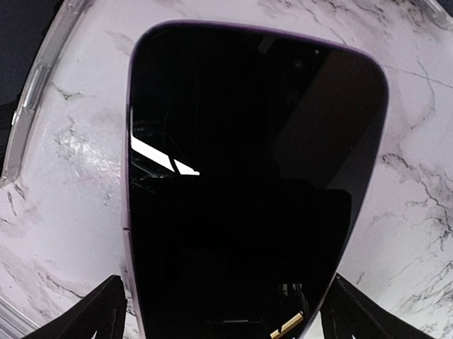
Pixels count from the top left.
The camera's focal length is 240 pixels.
(1) Which ways, and how much each, should the gripper shift so its fingertips land on the dark-screened phone seen at (248, 177)?
Solution: Right: 0.7 cm; up: 5.4 cm; forward: 0.0 cm.
